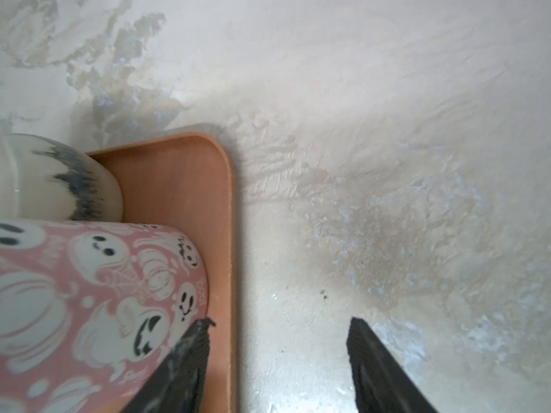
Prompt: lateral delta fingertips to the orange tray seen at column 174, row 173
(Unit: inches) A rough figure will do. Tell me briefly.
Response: Roughly 3 inches left.

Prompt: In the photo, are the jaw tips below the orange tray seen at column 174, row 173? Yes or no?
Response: Yes.

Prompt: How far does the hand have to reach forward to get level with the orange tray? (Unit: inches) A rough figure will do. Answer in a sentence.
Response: That'd be 5 inches.

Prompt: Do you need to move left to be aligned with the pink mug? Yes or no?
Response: yes

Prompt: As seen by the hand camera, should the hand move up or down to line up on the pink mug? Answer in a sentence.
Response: Go up to aim at the pink mug.

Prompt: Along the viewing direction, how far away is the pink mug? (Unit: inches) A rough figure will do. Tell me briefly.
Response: About 4 inches.

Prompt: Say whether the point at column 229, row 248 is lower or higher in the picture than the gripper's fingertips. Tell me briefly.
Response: The point at column 229, row 248 is higher in the picture.

